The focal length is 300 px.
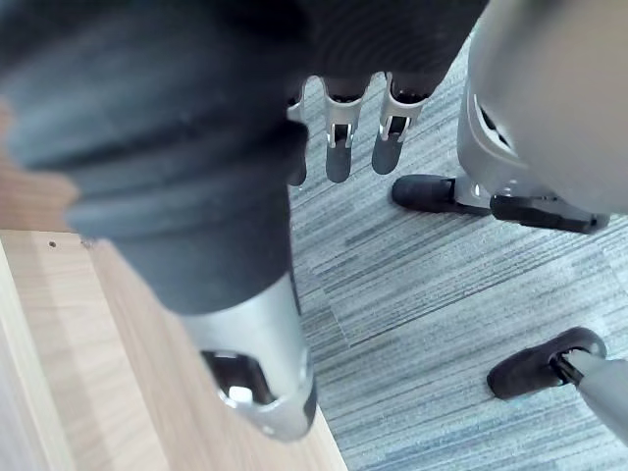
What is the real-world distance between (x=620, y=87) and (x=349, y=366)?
0.590 metres

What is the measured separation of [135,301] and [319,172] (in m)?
0.504

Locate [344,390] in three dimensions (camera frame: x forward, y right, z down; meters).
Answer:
(0.606, 0.082, 0.294)

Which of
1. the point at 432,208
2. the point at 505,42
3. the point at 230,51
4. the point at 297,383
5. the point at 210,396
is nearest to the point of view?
the point at 230,51

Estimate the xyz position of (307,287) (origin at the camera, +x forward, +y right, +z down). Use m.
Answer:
(0.632, 0.006, 0.089)

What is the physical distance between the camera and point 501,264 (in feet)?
1.723

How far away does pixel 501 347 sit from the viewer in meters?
0.525

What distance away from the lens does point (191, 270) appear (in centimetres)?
4.7

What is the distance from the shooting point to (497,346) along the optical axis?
0.527 meters

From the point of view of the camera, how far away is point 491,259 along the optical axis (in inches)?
20.87

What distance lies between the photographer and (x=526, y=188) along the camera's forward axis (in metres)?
0.242

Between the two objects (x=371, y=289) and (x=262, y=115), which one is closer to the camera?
(x=262, y=115)

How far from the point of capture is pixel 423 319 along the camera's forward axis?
22.16 inches

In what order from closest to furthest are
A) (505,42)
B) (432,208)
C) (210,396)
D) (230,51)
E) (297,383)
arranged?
1. (230,51)
2. (297,383)
3. (505,42)
4. (432,208)
5. (210,396)

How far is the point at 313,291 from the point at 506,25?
21.48 inches

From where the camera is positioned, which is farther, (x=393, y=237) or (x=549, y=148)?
(x=393, y=237)

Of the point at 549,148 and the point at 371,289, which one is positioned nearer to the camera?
the point at 549,148

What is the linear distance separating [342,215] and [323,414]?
0.418m

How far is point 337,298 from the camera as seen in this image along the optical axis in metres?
0.613

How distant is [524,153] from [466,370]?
1.672ft

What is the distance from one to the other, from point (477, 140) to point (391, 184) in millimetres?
371

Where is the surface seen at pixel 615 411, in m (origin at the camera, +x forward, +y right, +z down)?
(0.325, 0.354, 0.188)

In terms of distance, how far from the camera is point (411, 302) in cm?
56.9
